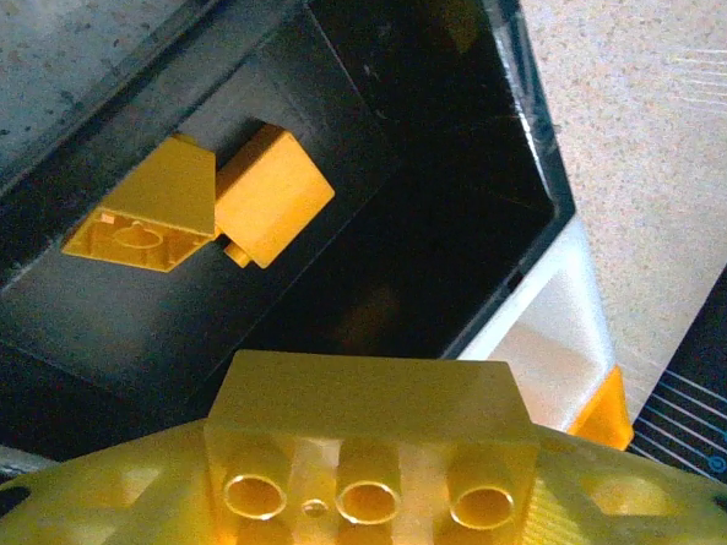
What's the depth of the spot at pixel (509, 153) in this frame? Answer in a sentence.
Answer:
The spot at pixel (509, 153) has a depth from the camera of 14.8 cm.
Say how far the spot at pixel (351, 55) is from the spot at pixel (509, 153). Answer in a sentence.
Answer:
The Euclidean distance from the spot at pixel (351, 55) to the spot at pixel (509, 153) measures 6.6 cm.
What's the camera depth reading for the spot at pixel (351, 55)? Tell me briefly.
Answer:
The spot at pixel (351, 55) sits 16.6 cm from the camera.
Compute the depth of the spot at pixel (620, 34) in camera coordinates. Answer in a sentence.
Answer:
The range from the camera to the spot at pixel (620, 34) is 27.5 cm.
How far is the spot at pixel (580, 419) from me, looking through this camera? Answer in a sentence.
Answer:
The distance from the camera to the spot at pixel (580, 419) is 24.4 cm.
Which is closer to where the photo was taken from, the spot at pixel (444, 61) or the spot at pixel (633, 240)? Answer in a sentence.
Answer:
Between the spot at pixel (444, 61) and the spot at pixel (633, 240), the one more in the foreground is the spot at pixel (444, 61).
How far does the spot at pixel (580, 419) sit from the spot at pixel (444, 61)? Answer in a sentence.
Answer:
The 3D distance between the spot at pixel (444, 61) and the spot at pixel (580, 419) comes to 19.5 cm.
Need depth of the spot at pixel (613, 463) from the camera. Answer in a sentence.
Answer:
The z-distance from the camera to the spot at pixel (613, 463) is 7.2 cm.
